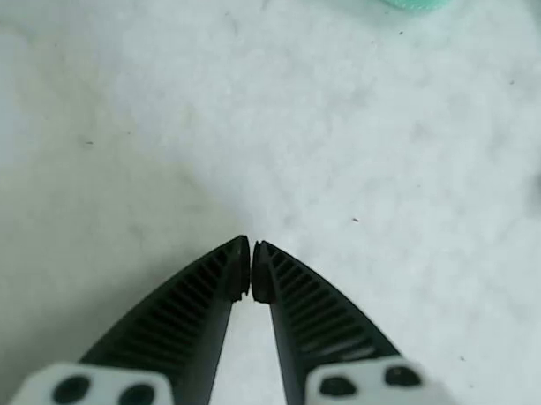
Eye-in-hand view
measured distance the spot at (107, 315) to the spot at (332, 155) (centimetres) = 11.5
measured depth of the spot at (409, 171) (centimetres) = 18.6
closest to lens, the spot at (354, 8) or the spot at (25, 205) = spot at (25, 205)
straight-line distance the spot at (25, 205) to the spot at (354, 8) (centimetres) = 16.0
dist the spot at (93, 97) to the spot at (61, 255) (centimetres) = 6.3
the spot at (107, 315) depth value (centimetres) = 15.8
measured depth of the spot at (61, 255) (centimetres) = 15.6
